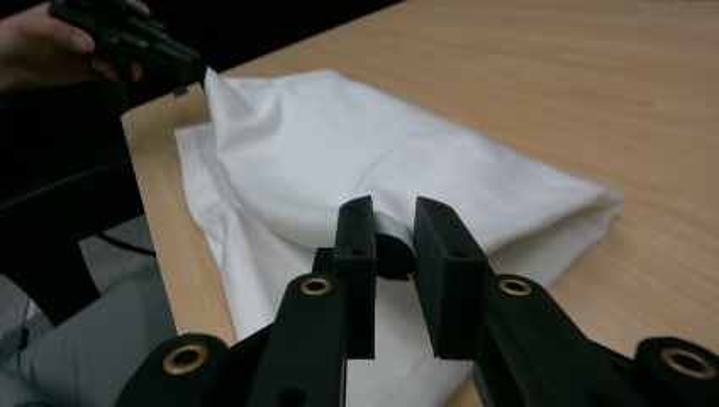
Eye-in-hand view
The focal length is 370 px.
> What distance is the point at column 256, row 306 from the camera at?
About 19.2 cm.
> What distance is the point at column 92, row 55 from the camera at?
About 32.6 cm.
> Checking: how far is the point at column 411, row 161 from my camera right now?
About 22.0 cm.
